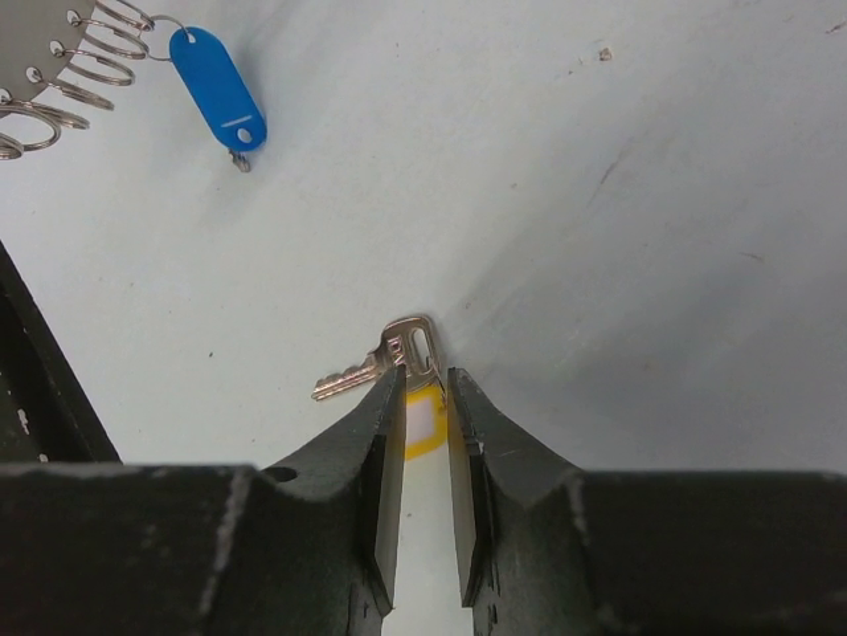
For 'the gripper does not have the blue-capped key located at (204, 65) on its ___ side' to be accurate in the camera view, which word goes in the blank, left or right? right
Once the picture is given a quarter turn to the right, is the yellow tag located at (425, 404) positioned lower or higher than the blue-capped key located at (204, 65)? lower
